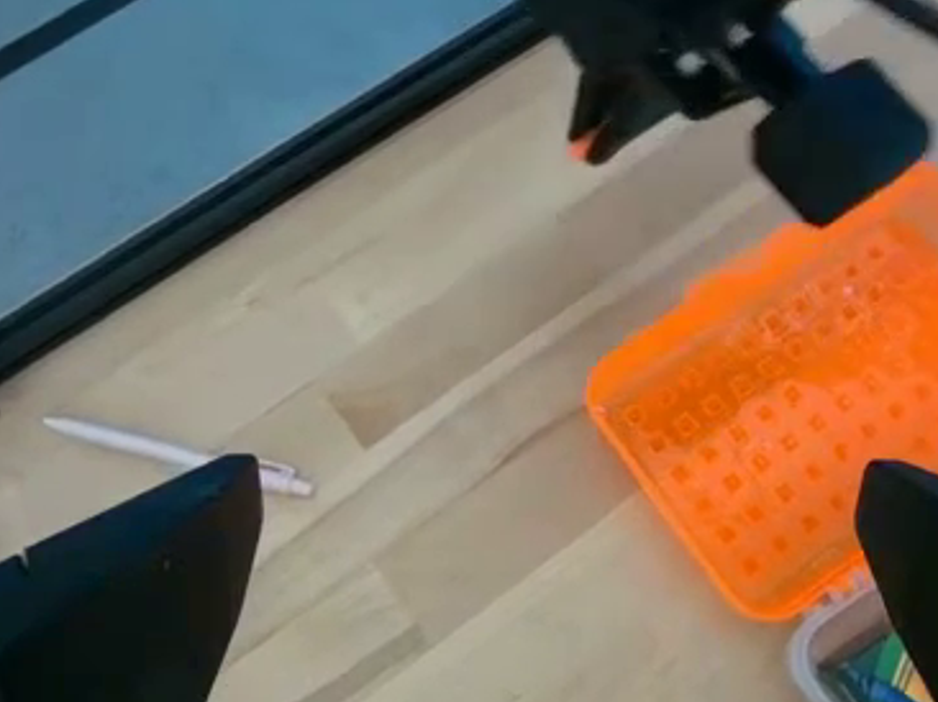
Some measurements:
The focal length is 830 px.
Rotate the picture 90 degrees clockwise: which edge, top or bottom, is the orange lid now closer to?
bottom

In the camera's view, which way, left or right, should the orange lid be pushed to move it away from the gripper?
right

